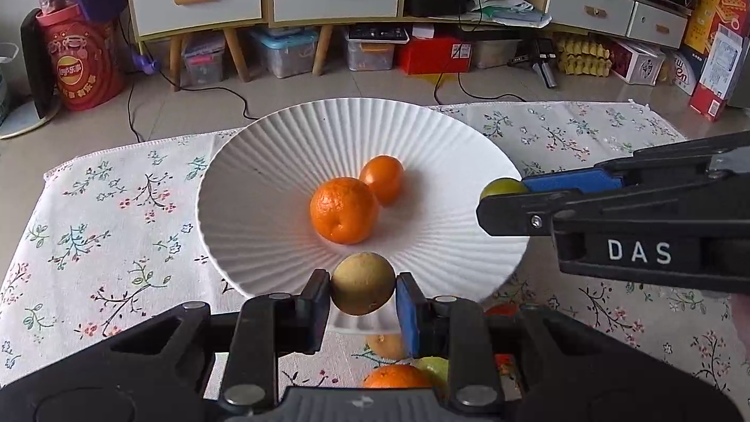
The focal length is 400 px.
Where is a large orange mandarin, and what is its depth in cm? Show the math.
Location: (342, 205)
Endpoints: (309, 211), (378, 211)
Size in pixels = 378 - 309 = 69 px
Real size ≈ 4.1 cm
Distance from the camera = focal length * real size / size in pixels = 400 * 4.1 / 69 = 23.8 cm
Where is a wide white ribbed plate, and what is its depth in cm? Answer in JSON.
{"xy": [260, 182], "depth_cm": 26.0}
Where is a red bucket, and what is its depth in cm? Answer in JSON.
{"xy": [87, 72], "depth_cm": 93.8}
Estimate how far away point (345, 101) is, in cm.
31.6
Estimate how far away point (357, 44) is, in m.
1.134
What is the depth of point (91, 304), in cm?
20.4
